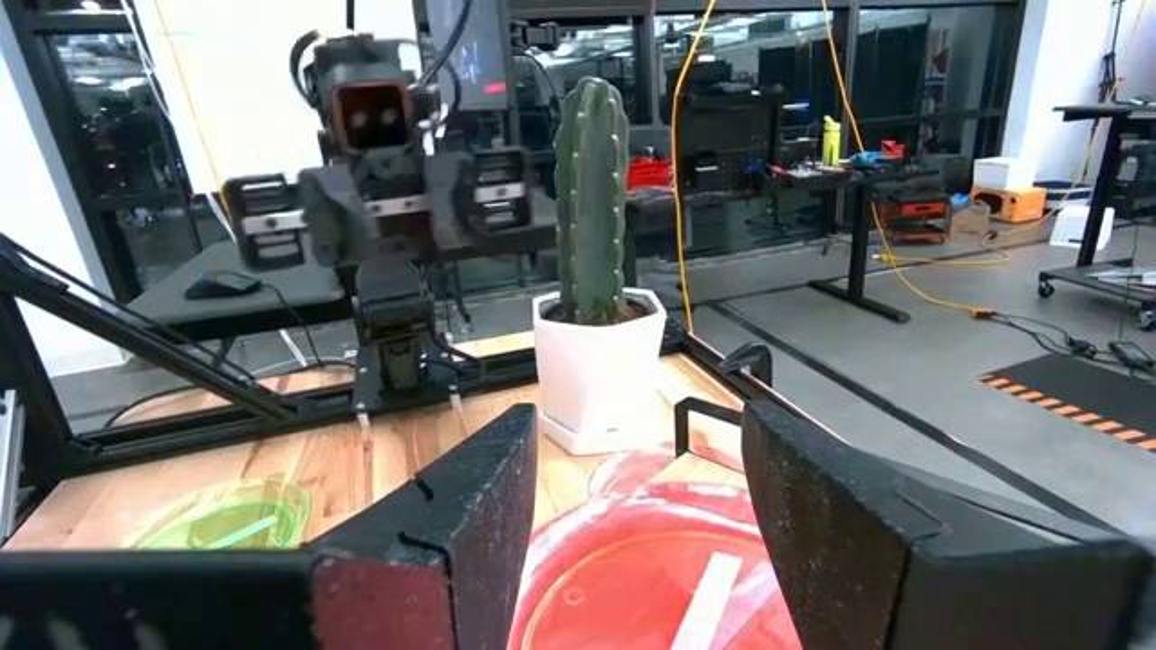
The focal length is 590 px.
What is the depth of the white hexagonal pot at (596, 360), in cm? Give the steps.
Physical size ≈ 12.1 cm
Edge pixels: (539, 375), (658, 369)
Size in pixels = √((658 − 539)² + (375 − 369)²) = 119 px
Depth = focal length × physical size ÷ size in pixels = 590 × 12.1 ÷ 119 = 60.0 cm
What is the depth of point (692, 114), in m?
2.417
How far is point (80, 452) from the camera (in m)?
0.633
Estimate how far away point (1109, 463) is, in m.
1.928
